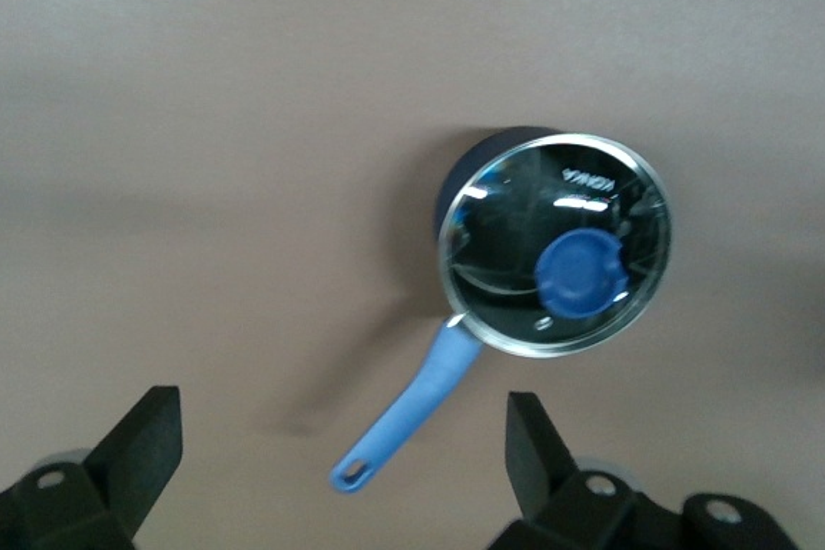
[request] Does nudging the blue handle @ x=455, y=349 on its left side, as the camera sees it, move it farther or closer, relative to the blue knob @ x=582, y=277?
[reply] closer
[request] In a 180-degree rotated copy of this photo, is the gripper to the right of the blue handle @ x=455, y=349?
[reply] yes
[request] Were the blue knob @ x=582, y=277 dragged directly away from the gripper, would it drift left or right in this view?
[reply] right
